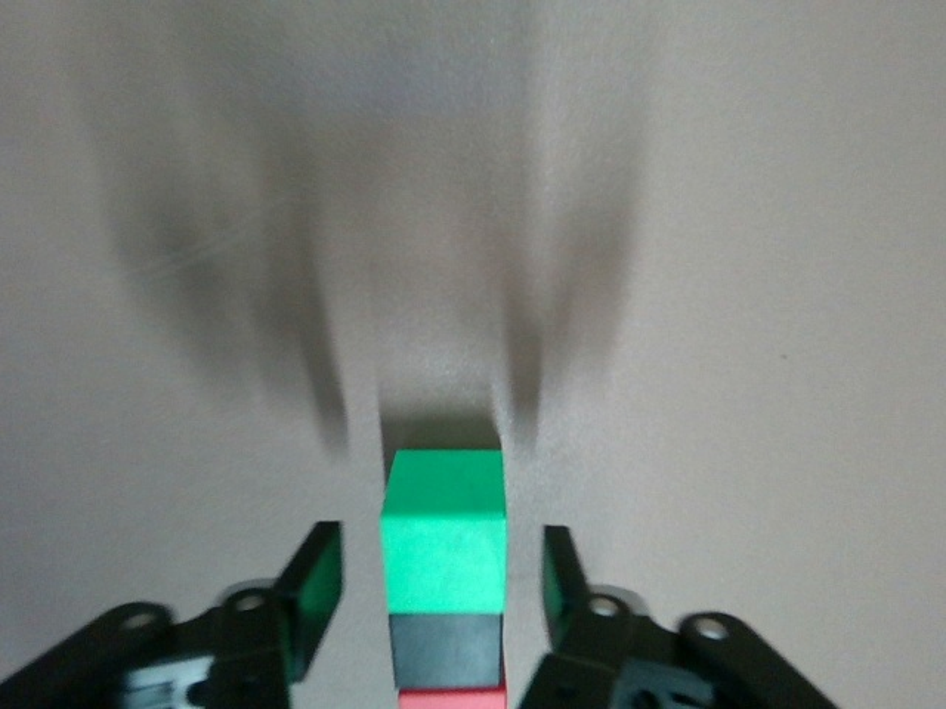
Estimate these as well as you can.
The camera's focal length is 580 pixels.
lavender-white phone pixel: can't see any lavender-white phone
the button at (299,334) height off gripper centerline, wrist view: can't see any button
